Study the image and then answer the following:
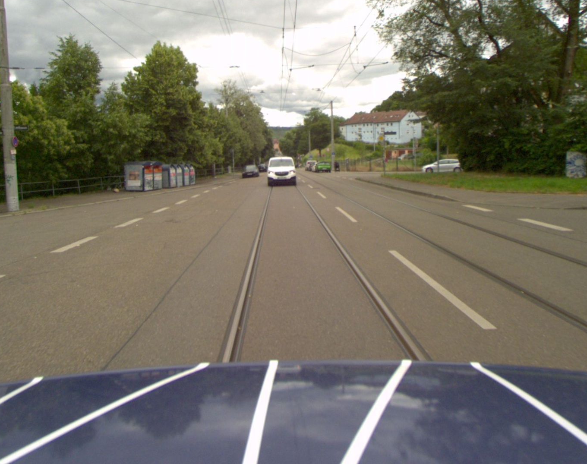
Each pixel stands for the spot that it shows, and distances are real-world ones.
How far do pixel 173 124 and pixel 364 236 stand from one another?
26983 millimetres

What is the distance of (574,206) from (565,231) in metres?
3.98

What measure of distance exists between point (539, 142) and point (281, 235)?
55.8 ft

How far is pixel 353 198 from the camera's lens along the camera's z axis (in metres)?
16.4

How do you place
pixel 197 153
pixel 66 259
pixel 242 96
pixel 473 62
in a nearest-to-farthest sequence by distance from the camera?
1. pixel 66 259
2. pixel 473 62
3. pixel 197 153
4. pixel 242 96

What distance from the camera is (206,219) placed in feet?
38.5

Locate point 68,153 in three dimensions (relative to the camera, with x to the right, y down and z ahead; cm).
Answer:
(-1339, -463, 2219)

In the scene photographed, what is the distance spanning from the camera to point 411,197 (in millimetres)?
16633

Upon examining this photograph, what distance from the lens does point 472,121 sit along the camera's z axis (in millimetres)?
19818

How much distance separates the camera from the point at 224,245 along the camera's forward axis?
7972 millimetres

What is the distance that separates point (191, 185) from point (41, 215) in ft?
47.7

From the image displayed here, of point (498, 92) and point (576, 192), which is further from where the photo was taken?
point (498, 92)

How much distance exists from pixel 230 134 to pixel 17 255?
4104 cm

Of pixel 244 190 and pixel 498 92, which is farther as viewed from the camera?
pixel 244 190

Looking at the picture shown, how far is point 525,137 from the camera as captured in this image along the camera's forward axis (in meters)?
19.8

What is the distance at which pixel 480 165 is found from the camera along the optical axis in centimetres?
2360

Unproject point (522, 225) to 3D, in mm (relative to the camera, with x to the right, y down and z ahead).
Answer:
(5123, -196, 9267)

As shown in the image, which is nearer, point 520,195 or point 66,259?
point 66,259

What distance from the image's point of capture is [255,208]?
13729 millimetres

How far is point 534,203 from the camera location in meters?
12.5

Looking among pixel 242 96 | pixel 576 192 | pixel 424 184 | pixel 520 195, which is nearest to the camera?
pixel 576 192

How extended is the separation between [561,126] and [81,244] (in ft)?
64.8

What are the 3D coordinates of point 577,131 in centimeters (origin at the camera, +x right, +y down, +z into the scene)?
(1209, -436, 1699)
